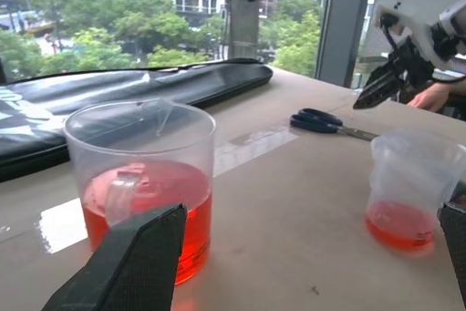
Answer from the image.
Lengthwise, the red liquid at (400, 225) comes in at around 58mm.
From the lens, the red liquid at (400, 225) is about 290mm away.
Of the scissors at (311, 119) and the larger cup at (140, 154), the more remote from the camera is the scissors.
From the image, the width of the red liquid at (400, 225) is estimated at 36mm.
